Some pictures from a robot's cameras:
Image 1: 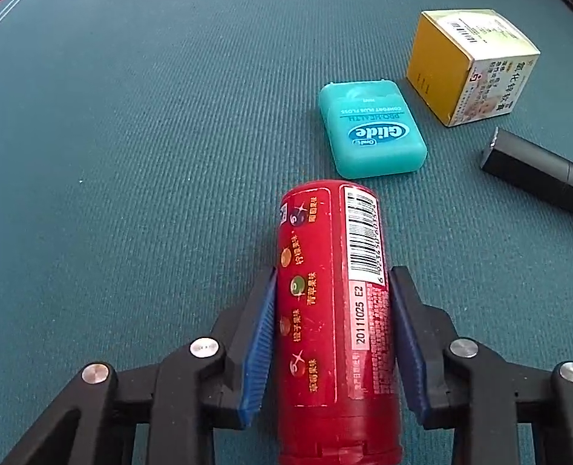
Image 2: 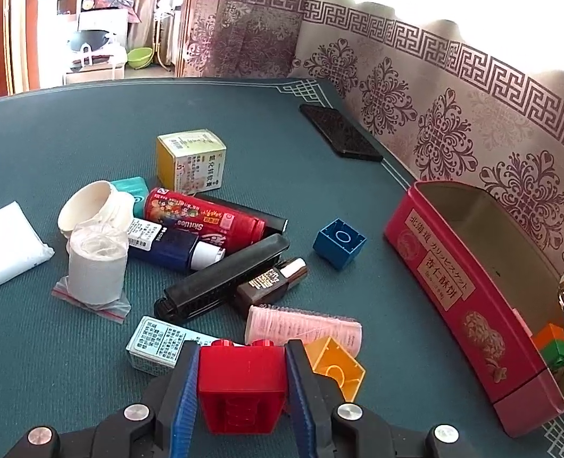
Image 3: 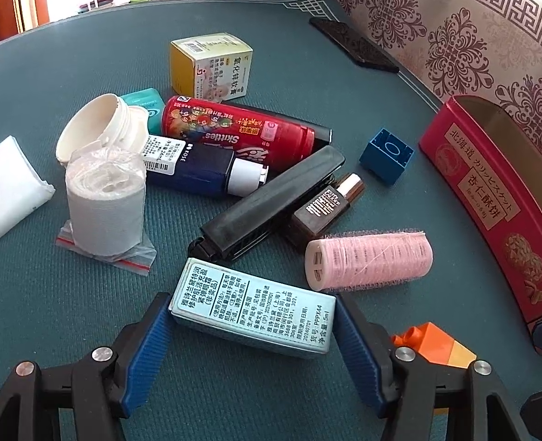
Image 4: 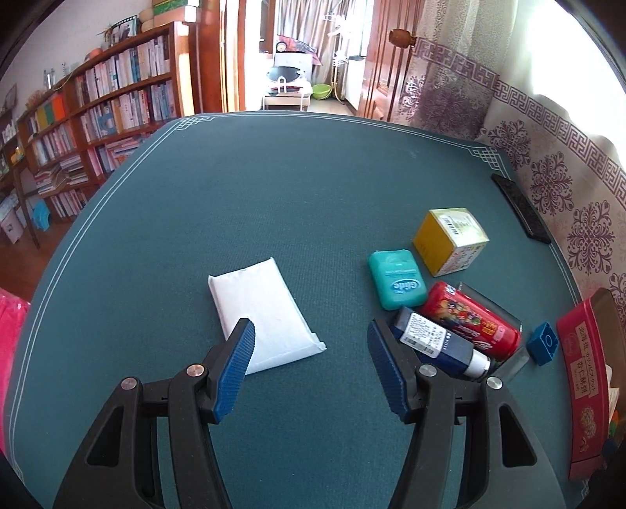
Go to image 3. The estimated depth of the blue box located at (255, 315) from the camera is 10.3 cm.
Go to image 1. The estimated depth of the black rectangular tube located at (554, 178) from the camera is 13.3 cm.
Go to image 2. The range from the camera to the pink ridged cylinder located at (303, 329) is 18.6 cm.
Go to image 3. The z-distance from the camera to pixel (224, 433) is 9.5 cm.
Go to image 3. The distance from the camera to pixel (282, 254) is 15.1 cm.
